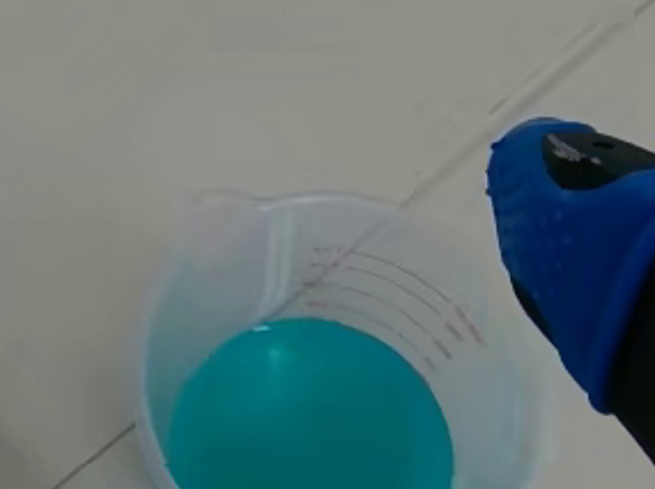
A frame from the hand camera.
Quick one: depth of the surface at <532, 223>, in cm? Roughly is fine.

11

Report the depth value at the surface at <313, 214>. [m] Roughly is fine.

0.24

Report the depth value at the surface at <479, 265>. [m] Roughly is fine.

0.32

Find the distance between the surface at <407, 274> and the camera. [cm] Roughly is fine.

25

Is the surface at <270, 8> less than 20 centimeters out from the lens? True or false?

False.

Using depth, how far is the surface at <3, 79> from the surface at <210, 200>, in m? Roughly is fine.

0.10

